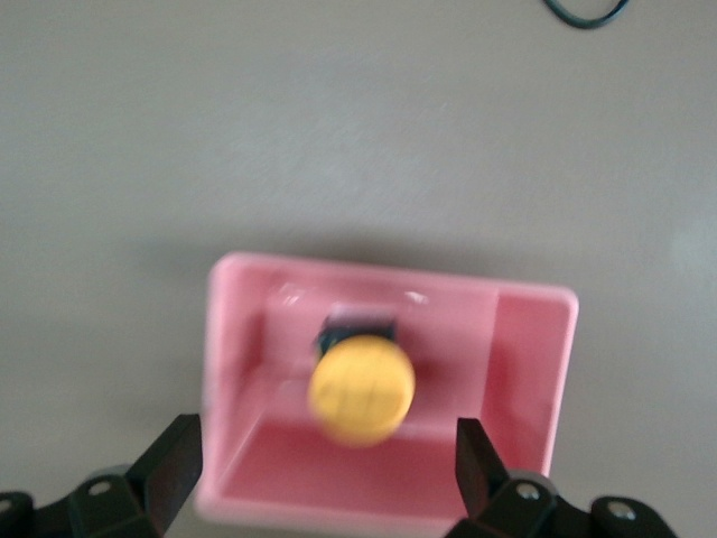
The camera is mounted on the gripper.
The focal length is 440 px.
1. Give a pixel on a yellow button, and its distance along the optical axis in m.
(361,390), 0.163 metres
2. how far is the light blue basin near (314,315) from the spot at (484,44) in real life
light blue basin not visible
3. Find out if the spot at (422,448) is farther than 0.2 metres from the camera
yep
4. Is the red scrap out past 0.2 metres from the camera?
not in the image
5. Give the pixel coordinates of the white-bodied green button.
not found
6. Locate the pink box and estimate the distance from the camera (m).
(525,371), 0.213 metres
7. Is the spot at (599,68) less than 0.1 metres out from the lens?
nope
